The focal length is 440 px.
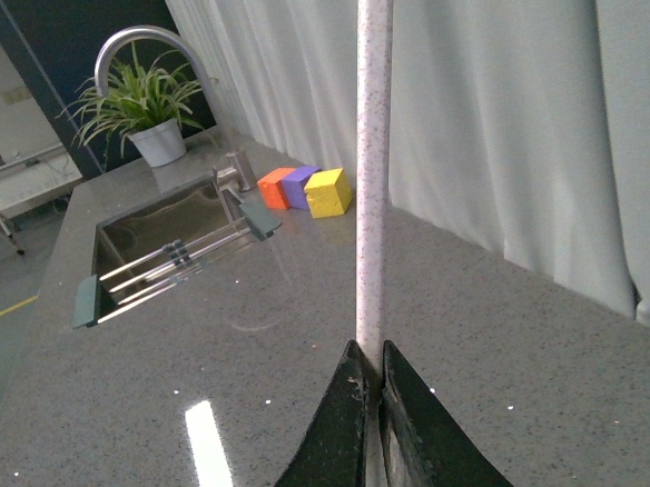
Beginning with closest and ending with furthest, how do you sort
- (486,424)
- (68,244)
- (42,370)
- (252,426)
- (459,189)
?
(486,424) < (252,426) < (459,189) < (42,370) < (68,244)

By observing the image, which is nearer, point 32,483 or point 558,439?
point 558,439

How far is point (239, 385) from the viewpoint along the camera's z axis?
1.547 feet

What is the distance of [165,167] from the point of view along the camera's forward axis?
143.7 cm

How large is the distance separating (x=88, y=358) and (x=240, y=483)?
1.165 feet

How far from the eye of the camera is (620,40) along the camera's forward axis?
27.6 cm

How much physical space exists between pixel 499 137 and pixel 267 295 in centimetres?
35.1

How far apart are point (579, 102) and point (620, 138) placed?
4.8 cm

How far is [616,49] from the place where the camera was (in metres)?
0.280

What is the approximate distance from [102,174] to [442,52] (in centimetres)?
149.0

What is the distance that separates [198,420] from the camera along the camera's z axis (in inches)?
17.45

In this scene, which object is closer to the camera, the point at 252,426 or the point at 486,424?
the point at 486,424

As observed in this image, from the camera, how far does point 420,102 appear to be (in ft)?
1.718

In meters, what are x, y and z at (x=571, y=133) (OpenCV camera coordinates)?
(0.200, -0.089, 0.360)

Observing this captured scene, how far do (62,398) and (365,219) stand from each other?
0.599 meters

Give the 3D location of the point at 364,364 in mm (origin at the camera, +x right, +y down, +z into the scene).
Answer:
(8, 24, 89)

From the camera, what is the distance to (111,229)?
112.6 centimetres

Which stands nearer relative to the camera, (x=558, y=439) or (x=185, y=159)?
(x=558, y=439)

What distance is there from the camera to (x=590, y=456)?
304 millimetres

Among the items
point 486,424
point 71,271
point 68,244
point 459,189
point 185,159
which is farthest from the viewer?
point 185,159

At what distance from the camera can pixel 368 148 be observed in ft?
0.275

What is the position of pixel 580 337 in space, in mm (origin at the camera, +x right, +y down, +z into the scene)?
(229, 85, 394)

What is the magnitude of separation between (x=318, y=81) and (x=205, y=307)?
421 millimetres
